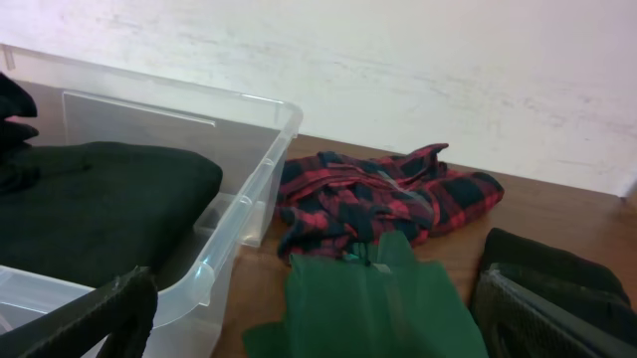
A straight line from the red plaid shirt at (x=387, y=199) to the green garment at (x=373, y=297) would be sixteen centimetres long.
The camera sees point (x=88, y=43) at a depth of fifty-nine centimetres.
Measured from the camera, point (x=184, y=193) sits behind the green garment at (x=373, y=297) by five centimetres.
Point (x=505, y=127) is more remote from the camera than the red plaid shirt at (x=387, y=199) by twenty centimetres.
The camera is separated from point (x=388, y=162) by forty-eight centimetres.
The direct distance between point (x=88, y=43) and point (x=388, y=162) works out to fifty-nine centimetres.
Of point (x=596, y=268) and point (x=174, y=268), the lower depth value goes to point (x=174, y=268).
